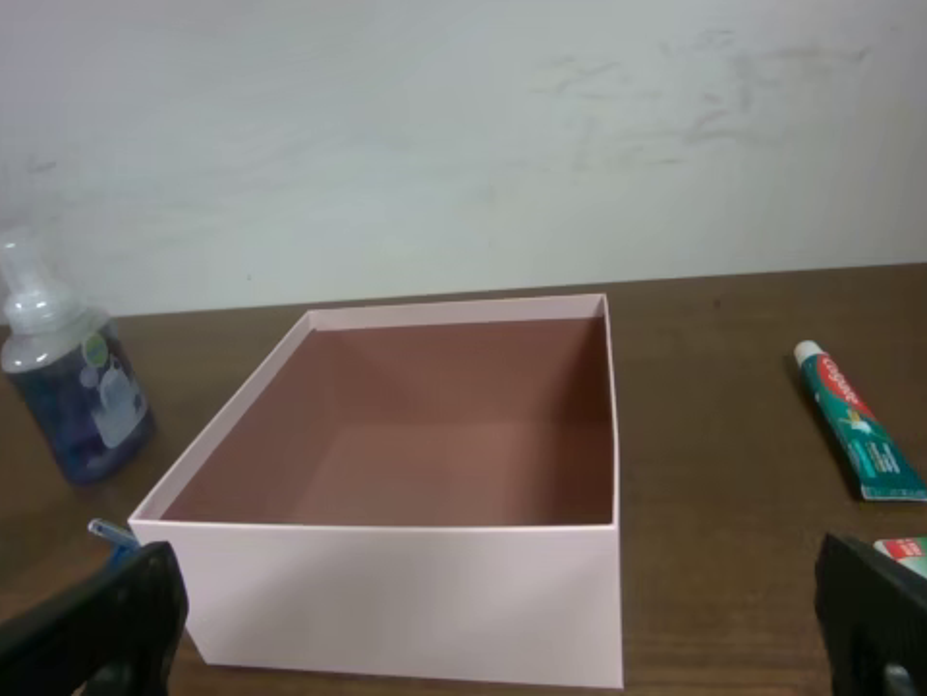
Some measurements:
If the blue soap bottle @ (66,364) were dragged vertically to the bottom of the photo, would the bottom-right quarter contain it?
no
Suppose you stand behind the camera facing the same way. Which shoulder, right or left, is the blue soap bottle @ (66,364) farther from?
right
